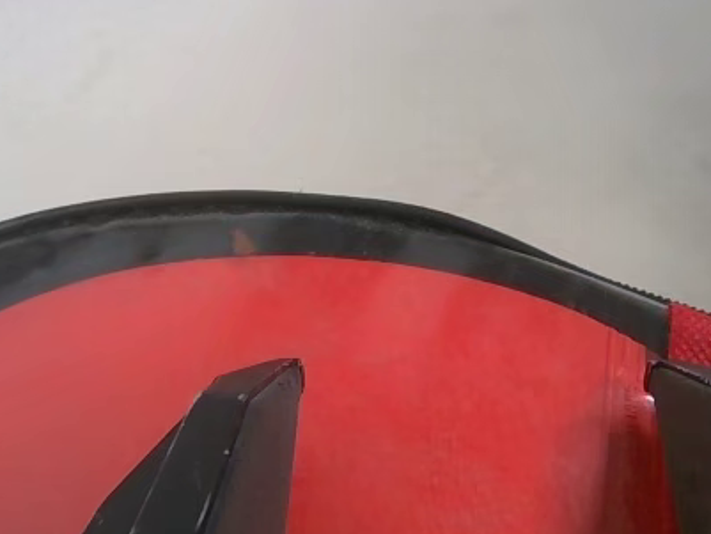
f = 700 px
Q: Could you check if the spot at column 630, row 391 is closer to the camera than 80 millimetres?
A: No
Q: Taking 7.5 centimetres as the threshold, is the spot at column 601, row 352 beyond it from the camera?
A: Yes
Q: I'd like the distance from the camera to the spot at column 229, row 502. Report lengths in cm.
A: About 6.6 centimetres
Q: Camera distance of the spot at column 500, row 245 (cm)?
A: About 14.0 centimetres
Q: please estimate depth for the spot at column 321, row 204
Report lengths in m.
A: About 0.156 metres
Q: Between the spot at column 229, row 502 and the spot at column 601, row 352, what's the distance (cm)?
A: About 7.4 centimetres
